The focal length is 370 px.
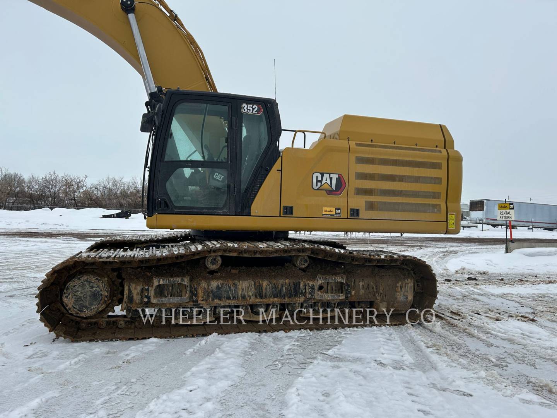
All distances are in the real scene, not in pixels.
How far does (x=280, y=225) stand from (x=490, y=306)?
378cm

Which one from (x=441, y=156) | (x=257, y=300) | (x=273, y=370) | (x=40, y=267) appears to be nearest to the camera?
(x=273, y=370)

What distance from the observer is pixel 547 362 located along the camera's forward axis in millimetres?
3576

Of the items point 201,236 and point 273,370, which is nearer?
point 273,370

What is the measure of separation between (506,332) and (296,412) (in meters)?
3.24

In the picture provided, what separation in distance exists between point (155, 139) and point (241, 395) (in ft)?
9.85

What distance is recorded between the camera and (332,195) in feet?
15.6

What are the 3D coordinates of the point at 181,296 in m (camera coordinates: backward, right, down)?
(-4.28, -1.11, 1.01)

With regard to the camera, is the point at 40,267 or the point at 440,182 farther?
the point at 40,267

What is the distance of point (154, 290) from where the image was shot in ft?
13.8

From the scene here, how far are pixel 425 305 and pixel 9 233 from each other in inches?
725

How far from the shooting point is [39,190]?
1876 inches

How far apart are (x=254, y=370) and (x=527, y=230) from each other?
45.2 m

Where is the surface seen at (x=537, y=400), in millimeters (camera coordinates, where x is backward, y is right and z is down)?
(-2805, 1958, 1444)

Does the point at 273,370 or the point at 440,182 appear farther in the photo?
the point at 440,182

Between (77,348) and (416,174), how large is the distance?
4504mm

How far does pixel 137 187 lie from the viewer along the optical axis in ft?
178

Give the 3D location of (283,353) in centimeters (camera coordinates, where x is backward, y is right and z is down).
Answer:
(-363, 5, 141)

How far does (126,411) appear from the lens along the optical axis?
8.29ft

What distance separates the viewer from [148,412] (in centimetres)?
252

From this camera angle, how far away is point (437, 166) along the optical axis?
5.16m

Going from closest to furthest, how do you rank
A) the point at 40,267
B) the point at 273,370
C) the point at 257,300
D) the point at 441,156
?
the point at 273,370
the point at 257,300
the point at 441,156
the point at 40,267

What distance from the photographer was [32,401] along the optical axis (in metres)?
2.63
